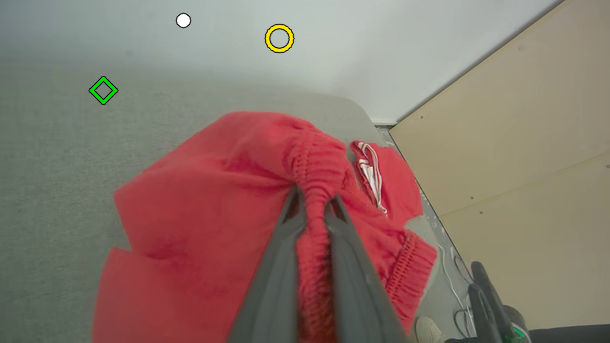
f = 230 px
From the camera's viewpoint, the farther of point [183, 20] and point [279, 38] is point [279, 38].
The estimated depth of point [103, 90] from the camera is twenty-seven centimetres.
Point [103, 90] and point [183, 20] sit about twenty-three centimetres from each other.
